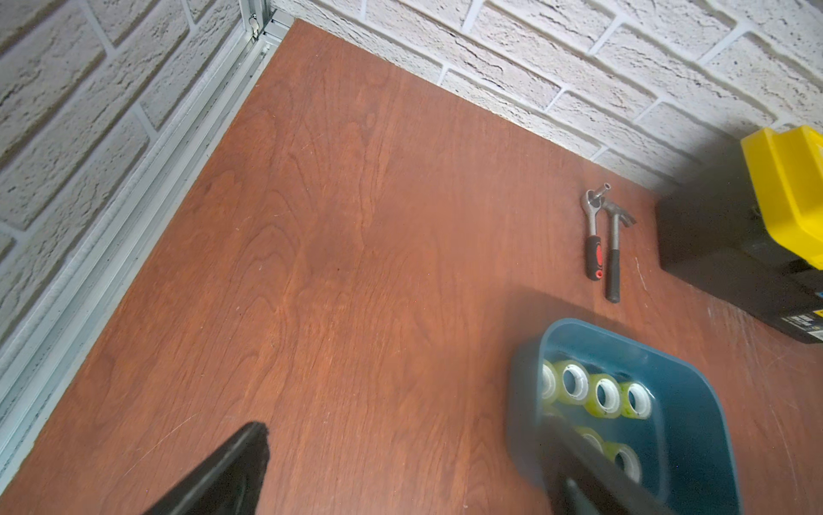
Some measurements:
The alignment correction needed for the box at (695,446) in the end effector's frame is 334 millimeters to the right and 237 millimeters down.
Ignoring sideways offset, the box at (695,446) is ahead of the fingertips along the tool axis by 144 millimeters.
